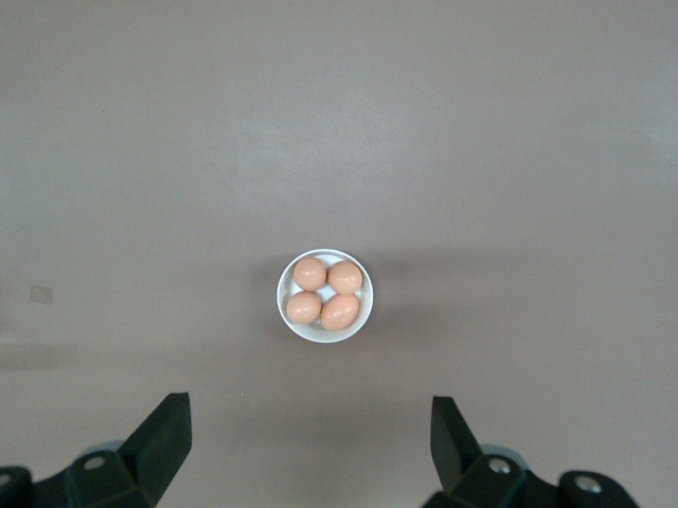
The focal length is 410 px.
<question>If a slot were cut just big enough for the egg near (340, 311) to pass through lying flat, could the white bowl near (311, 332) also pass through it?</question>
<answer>no</answer>
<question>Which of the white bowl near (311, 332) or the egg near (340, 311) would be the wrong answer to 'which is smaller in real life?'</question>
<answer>the white bowl</answer>
